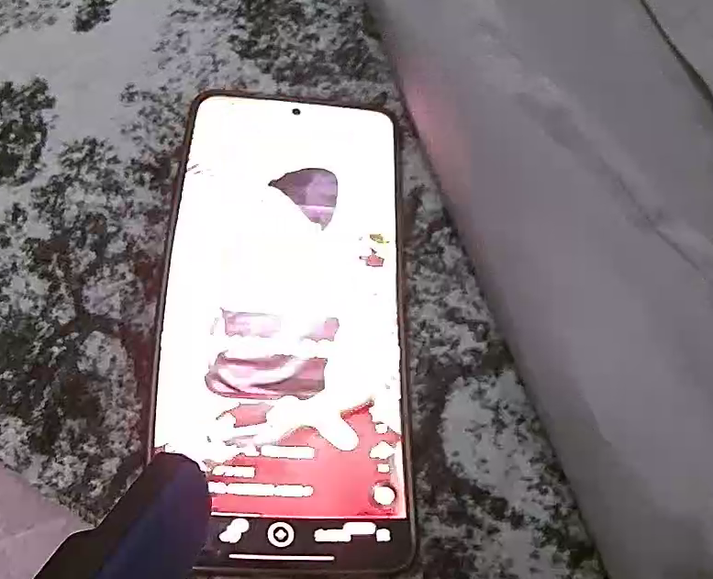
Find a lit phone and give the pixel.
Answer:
[290, 311]

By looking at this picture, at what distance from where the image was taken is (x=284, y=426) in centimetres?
16.2

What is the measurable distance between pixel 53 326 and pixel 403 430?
11.0 centimetres

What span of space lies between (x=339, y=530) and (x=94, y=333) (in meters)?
0.091

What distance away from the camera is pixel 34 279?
16.7cm

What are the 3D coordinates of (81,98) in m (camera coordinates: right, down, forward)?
(-0.103, -0.065, 0.188)

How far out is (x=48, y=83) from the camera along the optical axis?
0.614 feet

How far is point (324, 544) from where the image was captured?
0.498ft

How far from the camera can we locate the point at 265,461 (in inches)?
6.21

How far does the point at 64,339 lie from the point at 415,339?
10.9 centimetres

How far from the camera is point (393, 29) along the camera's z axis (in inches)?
8.33

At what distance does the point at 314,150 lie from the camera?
0.639 feet

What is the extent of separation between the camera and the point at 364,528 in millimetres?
154

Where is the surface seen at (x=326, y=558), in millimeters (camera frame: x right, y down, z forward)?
(-11, 74, 151)

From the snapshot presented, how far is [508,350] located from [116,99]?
16.1 centimetres
